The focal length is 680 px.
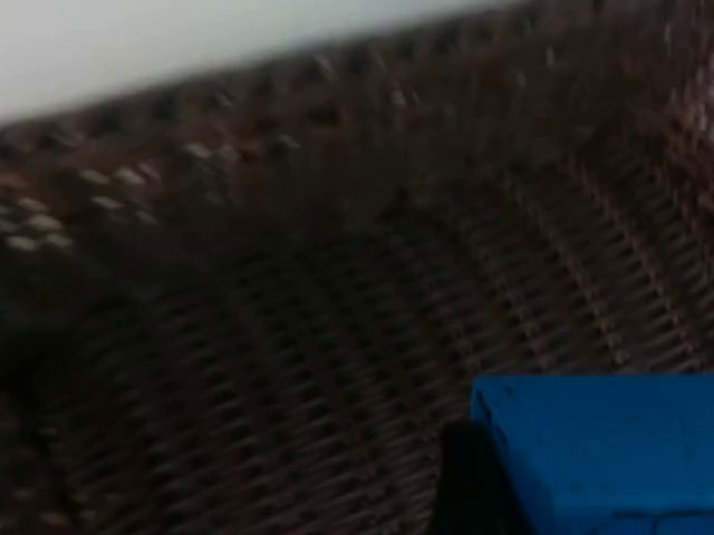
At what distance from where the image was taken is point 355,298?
0.672 ft

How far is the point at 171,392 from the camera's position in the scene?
0.618ft

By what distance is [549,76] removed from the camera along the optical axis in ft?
0.650

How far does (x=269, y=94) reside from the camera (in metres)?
0.156

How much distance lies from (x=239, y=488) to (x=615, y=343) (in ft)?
0.403

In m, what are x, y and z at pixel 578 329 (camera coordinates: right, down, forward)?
(0.068, 0.016, 0.216)

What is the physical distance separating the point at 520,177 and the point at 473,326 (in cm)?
5.3

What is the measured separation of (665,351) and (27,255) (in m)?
0.187

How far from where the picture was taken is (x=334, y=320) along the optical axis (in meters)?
0.202

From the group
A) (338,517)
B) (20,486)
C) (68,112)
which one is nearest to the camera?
(68,112)

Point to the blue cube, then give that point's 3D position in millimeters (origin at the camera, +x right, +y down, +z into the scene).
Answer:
(604,451), at (33, 24, 95)

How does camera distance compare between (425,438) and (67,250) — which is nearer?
(67,250)

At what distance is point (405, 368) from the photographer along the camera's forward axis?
0.203 meters

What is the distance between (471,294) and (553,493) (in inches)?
5.01

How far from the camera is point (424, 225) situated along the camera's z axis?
0.214 metres

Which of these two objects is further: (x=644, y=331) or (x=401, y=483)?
(x=644, y=331)

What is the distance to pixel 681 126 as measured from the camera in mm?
235

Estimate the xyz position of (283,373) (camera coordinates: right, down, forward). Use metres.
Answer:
(-0.022, 0.027, 0.196)
